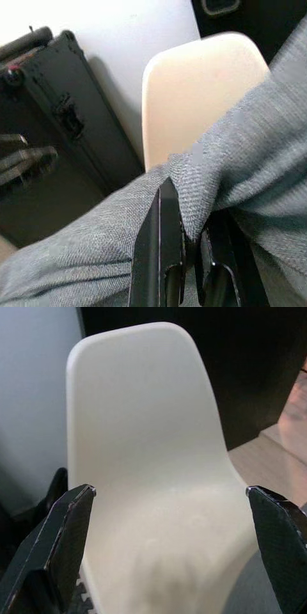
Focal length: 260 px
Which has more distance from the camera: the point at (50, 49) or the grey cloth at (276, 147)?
Farther: the point at (50, 49)
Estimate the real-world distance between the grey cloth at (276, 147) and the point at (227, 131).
About 1.3 cm apart.
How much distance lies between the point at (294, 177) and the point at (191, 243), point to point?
Roughly 3.4 cm in a straight line.
